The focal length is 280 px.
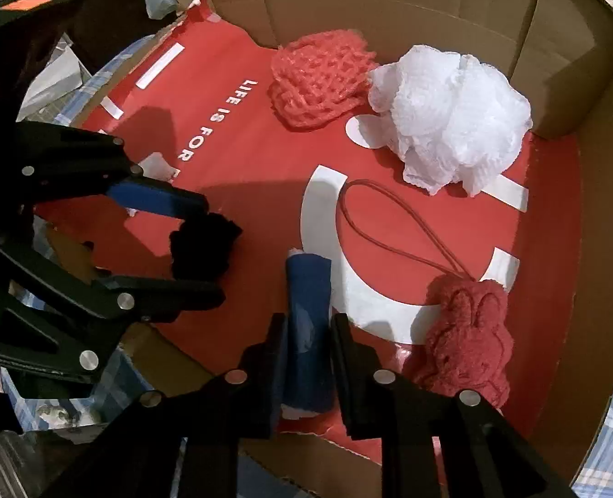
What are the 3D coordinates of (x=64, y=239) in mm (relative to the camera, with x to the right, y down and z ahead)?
(-189, -8, 159)

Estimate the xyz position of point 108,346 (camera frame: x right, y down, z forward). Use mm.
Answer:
(-71, 35, 79)

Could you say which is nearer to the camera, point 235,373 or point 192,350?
point 235,373

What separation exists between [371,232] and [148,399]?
13.0 cm

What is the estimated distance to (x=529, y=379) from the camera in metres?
0.09

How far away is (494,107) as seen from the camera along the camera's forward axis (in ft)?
0.34

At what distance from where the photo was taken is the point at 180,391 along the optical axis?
4.11 inches

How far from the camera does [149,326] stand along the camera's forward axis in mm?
136

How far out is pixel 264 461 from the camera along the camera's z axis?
0.09m

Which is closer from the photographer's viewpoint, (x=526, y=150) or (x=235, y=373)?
(x=235, y=373)

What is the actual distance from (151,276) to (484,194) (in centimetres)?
21.6

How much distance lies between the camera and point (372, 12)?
0.491 ft

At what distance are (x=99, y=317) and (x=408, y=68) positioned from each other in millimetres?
172

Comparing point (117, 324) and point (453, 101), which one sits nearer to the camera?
point (117, 324)

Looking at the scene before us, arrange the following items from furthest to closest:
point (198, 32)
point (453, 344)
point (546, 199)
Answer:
point (198, 32) → point (546, 199) → point (453, 344)

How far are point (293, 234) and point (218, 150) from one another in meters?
0.09

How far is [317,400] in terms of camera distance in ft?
0.35

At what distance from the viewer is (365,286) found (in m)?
0.14

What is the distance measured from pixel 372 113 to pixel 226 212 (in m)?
0.12

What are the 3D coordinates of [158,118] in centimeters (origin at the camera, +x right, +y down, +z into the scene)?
(-12.7, -11.2, 19.9)

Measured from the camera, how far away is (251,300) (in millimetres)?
146

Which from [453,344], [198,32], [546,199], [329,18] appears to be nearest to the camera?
[453,344]

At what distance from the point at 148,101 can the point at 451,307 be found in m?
0.27
